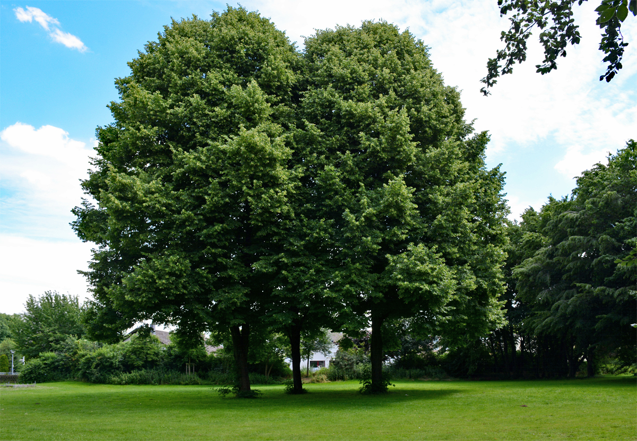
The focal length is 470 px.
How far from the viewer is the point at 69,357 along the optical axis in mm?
40531

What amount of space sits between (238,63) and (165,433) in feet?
46.7

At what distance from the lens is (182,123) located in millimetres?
17641

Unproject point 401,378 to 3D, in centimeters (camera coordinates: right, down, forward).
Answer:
(719, 1378, 4078)

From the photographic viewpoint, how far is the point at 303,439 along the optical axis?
8984 millimetres

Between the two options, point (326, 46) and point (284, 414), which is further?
point (326, 46)

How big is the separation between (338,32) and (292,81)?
13.4 ft

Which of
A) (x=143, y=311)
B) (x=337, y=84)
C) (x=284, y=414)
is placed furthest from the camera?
(x=337, y=84)

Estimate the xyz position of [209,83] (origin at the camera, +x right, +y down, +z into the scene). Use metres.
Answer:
(-4.11, -5.21, 17.73)

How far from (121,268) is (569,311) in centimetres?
2348

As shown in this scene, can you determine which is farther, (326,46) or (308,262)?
(326,46)

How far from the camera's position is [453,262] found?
58.7 feet

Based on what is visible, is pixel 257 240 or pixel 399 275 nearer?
pixel 399 275

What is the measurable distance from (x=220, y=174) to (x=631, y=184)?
23.1 m

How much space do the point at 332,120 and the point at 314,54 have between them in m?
4.70

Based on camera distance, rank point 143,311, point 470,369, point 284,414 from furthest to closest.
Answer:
point 470,369, point 143,311, point 284,414

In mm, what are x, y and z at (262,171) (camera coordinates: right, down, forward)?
(-1875, -1635, 15672)

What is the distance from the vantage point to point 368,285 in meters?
15.8

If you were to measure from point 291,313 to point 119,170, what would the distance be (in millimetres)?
8802

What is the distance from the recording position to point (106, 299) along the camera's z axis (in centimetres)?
1752

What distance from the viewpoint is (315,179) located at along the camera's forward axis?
59.0 feet

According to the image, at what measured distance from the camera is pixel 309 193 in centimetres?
1808

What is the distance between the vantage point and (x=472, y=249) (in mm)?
17984
